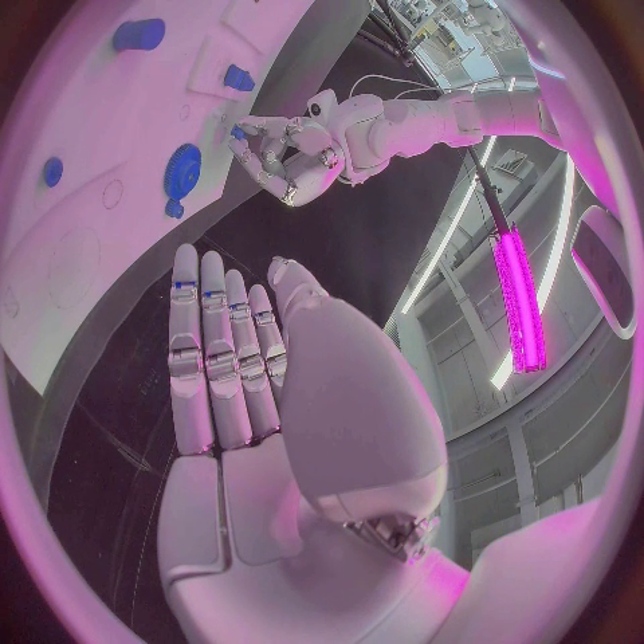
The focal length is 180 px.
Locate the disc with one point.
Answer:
(181, 172)

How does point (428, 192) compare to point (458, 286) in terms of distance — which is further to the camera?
point (458, 286)

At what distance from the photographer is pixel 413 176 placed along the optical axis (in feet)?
2.74

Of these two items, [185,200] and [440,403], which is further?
[440,403]

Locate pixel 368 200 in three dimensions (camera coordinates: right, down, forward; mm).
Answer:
(279, -516, 864)

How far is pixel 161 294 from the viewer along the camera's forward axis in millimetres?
648

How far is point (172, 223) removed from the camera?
0.695 feet

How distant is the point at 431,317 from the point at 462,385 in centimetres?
113.3

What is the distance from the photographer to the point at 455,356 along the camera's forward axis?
6.883 ft

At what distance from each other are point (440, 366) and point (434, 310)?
2.703 ft

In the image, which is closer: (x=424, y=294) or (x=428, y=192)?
(x=428, y=192)

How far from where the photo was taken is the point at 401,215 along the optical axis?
92.5cm

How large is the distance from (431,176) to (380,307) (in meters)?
0.78

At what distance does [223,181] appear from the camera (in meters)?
0.31

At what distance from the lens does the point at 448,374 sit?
2102 mm

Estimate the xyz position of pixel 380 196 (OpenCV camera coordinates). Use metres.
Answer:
(0.351, -0.544, 0.862)

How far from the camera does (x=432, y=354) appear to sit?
2432mm

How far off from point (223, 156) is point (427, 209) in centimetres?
116.0
